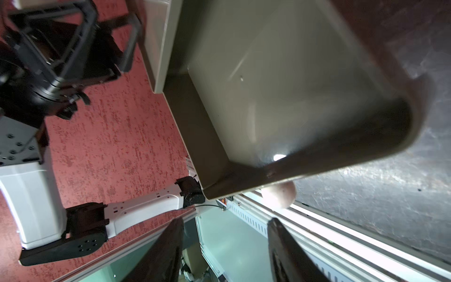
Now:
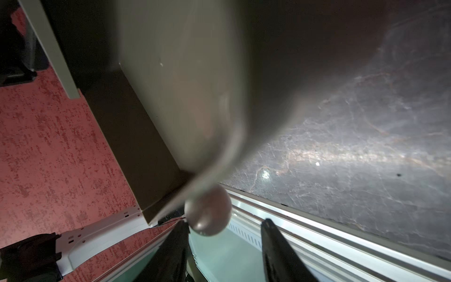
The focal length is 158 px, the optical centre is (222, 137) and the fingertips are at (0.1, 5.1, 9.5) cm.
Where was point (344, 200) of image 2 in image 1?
[365, 206]
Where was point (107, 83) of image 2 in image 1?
[180, 85]
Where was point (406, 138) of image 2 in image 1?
[430, 160]
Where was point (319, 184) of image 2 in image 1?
[344, 190]
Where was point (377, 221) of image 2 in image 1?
[394, 227]
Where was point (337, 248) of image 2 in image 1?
[352, 246]
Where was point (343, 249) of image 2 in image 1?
[357, 248]
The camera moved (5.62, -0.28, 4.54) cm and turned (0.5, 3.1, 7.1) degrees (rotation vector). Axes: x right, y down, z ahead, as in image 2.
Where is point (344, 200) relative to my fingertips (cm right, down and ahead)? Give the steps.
Same point in image 1: (365, 206)
Lens distortion: small
With the camera's turn undone = (365, 206) rotated by (-0.5, -3.1, -7.1) degrees = (358, 187)
Disparity in x = 358 - 344 = 14 px
Pixels from centre = 358 - 222 = 136 px
Depth = (focal length * move right - pixels from centre * move ahead) / disparity = (158 * 5.62 - 136 * 4.54) / 14 = (887.96 - 617.44) / 14 = 270.52 / 14 = 19.3 cm
Right of the camera ~ 14.8 cm
Down from the camera ~ 7.2 cm
Offset = (right, down, depth) - fingertips = (14.8, 7.2, 19.3) - (0.1, 5.1, 9.5) = (14.7, 2.1, 9.8) cm
Would closing now pinch that exact spot? no
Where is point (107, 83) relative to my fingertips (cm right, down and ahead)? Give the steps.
Same point in image 1: (180, 85)
Lens distortion: small
With the camera's turn undone = (180, 85) rotated by (-0.5, -3.1, -7.1) degrees = (165, 92)
Disparity in x = 165 - 107 = 58 px
Pixels from centre = 165 - 222 = -57 px
Depth = (focal length * move right - pixels from centre * move ahead) / disparity = (158 * 5.62 - (-57) * 4.54) / 58 = (887.96 - (-258.78)) / 58 = 1146.74 / 58 = 19.8 cm
Right of the camera ~ -14.5 cm
Down from the camera ~ -6.4 cm
Offset = (right, down, depth) - fingertips = (-14.5, -6.4, 19.8) - (0.1, 5.1, 9.5) = (-14.6, -11.5, 10.3) cm
Would closing now pinch that exact spot? no
